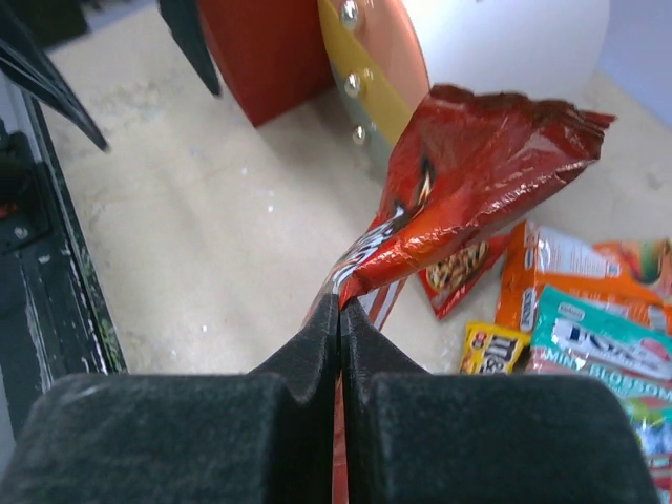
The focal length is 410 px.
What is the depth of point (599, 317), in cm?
39.0
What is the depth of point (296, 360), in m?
0.086
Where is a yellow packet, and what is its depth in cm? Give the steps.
Location: (494, 347)
Edges: (464, 346), (520, 355)
Size in the image = √((520 - 464)² + (355 - 346)²) = 57 px
Actual size ≈ 5.3 cm
Distance = focal length · actual size / size in the image = 410 · 5.3 / 57 = 38.1 cm
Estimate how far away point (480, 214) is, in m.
0.123
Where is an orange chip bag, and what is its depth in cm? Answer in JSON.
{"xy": [624, 277], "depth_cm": 40.1}
